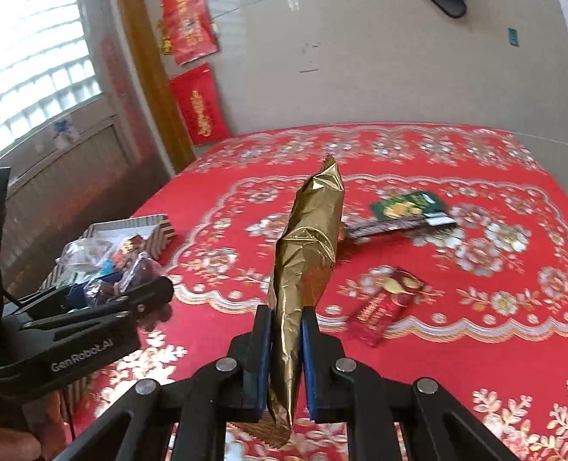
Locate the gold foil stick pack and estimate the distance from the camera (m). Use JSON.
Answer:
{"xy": [306, 263], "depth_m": 0.129}

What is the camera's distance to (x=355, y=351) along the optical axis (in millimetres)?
194

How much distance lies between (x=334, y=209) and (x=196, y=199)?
0.38 meters

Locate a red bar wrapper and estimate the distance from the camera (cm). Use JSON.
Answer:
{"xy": [386, 304], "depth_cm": 21.0}

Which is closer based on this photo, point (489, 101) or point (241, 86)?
point (489, 101)

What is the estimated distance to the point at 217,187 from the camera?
0.50 metres

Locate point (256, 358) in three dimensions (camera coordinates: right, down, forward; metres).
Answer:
(-0.009, 0.042, 0.081)

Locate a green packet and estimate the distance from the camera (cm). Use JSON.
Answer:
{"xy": [410, 204], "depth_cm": 31.0}

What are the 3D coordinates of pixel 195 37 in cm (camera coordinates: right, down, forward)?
(-26.2, -57.8, 60.8)

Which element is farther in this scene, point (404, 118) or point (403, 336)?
point (404, 118)

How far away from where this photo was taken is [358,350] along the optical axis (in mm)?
193

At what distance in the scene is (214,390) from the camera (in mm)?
63

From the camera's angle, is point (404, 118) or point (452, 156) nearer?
point (452, 156)

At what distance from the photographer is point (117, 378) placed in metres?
0.20

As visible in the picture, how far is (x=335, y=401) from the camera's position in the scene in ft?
0.21

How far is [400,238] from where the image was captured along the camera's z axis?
0.928 feet

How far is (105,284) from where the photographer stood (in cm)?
16.3

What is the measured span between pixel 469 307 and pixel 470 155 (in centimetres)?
36.0

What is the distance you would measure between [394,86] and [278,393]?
2.259 ft

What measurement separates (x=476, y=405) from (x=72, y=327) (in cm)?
25.6
